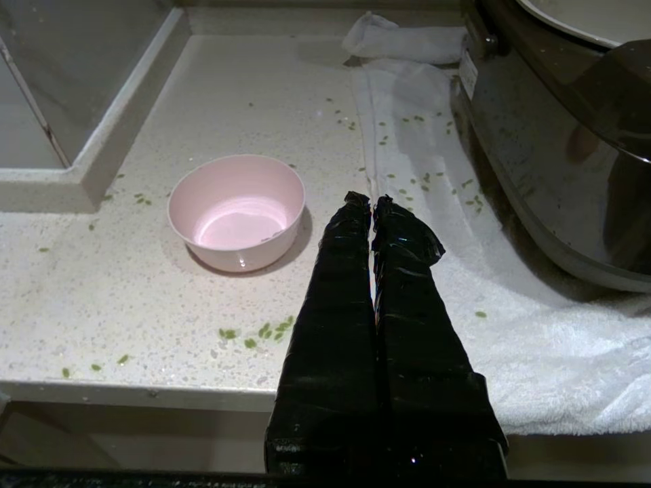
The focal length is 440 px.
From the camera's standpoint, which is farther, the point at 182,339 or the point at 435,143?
the point at 435,143

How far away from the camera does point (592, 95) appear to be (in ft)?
0.871

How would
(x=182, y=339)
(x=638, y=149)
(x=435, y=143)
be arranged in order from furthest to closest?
(x=435, y=143), (x=182, y=339), (x=638, y=149)

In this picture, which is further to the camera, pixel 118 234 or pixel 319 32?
pixel 319 32

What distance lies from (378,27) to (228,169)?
369 mm

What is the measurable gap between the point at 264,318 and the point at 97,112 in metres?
0.307

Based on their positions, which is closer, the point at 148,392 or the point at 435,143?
the point at 148,392

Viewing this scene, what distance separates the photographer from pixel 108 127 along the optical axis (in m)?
0.477

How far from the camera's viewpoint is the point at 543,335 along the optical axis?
1.115 ft

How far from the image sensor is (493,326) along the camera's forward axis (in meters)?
0.348

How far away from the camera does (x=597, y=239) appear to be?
11.63 inches

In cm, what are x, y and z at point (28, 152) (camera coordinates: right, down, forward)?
(-28.4, -8.7, 42.1)

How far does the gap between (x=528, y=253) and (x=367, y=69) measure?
374 mm

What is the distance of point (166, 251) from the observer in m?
0.401

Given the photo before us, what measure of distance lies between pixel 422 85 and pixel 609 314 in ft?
1.245

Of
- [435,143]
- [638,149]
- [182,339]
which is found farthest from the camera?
[435,143]

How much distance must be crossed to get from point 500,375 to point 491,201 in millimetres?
189

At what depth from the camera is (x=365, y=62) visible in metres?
0.654

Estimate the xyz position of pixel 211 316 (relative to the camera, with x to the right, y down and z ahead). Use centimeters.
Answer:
(-9.2, 5.8, 35.7)

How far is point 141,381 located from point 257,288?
11.4 cm

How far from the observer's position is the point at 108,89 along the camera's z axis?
1.631ft

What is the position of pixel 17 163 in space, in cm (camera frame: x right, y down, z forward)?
(-30.2, -7.9, 43.1)

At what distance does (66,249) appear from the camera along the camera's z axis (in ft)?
1.317
